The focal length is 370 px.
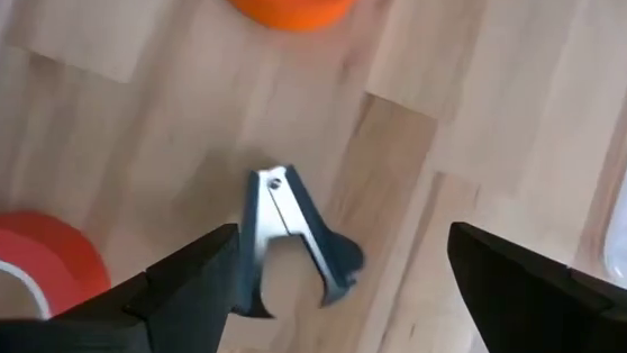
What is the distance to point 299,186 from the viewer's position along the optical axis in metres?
0.14

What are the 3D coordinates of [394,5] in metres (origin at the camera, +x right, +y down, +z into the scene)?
(0.036, -0.076, 0.160)

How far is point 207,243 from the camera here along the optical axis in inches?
3.52

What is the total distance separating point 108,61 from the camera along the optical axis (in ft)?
0.45

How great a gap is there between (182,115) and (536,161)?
169mm

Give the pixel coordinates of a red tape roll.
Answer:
[11,266]

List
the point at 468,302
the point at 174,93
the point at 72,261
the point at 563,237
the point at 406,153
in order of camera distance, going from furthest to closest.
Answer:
the point at 563,237, the point at 406,153, the point at 174,93, the point at 72,261, the point at 468,302

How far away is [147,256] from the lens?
143mm

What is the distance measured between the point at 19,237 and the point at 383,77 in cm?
14.6

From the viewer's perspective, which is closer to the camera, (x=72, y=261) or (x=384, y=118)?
(x=72, y=261)

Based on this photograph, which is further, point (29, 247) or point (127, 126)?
point (127, 126)

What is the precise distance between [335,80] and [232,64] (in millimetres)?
44

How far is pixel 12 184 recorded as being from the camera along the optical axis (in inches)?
5.20

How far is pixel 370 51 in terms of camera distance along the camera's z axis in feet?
0.52

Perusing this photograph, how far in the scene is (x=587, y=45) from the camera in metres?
0.18

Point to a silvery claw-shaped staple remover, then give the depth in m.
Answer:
[278, 211], 0.139 m

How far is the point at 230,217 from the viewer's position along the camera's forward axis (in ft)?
0.49

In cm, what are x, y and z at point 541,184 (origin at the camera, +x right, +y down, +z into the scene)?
(11.5, 0.4, 18.2)

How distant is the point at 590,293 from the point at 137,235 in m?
0.14
